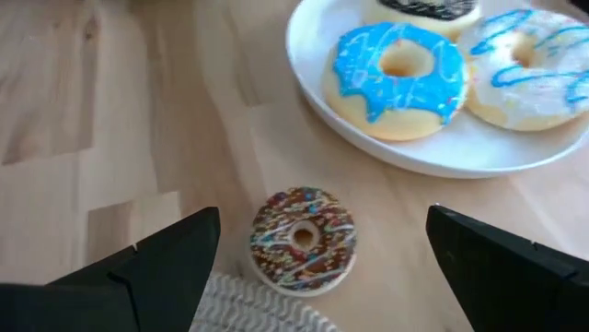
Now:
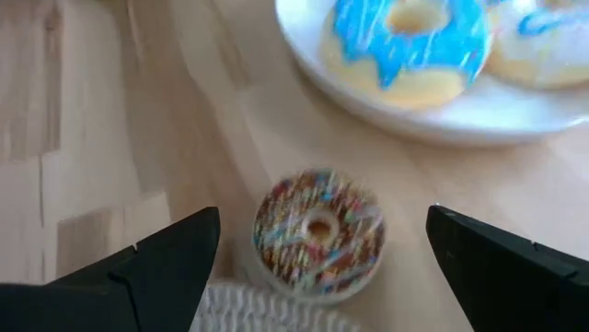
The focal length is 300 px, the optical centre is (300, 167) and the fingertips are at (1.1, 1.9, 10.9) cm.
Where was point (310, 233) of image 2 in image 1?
[295, 239]
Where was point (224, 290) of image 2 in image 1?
[221, 278]
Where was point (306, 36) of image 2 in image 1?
[311, 65]
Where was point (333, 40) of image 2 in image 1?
[332, 75]
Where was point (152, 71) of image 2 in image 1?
[174, 85]
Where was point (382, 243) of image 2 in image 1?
[353, 252]
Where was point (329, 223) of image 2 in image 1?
[312, 232]
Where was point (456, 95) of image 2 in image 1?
[433, 132]
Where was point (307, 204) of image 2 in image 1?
[295, 215]
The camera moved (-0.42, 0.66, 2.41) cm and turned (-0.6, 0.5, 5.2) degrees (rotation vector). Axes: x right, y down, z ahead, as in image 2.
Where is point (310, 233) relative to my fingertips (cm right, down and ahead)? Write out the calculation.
Same point in image 1: (295, 239)
Lens distortion: small
With the camera's turn undone = (295, 239) rotated by (0.6, -0.5, -5.2) degrees = (299, 236)
Disparity in x = 299 - 310 = -11 px
Pixels from centre = 299 - 300 = -1 px
Depth = (focal length * move right - pixels from centre * move ahead) / disparity = (300 * (-0.42) - (-1) * 2.41) / (-11) = (-126 - (-2.41)) / (-11) = -123.59 / (-11) = 11.2 cm
Right of the camera = (x - centre x) * depth / focal length = (310 - 300) * 11.2 / 300 = 0.4 cm
Down from the camera = (y - centre y) * depth / focal length = (233 - 167) * 11.2 / 300 = 2.5 cm
From the fingertips = (right, down, depth) - fingertips = (0.4, 2.5, 11.2) - (1.1, 1.9, 10.9) = (-0.7, 0.6, 0.3) cm
Between the fingers? yes
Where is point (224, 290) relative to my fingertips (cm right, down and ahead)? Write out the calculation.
Same point in image 1: (221, 278)
Lens distortion: small
With the camera's turn undone = (221, 278) rotated by (0.6, -0.5, -5.2) degrees = (229, 281)
Disparity in y = 281 - 290 = -9 px, too small to triangulate
Estimated depth ≈ 10.2 cm
Right of the camera = (x - centre x) * depth / focal length = (224 - 300) * 10.2 / 300 = -2.6 cm
Down from the camera = (y - centre y) * depth / focal length = (290 - 167) * 10.2 / 300 = 4.2 cm
From the fingertips = (right, down, depth) - fingertips = (-2.6, 4.2, 10.2) - (1.1, 1.9, 10.9) = (-3.7, 2.3, -0.7) cm
Between the fingers? no
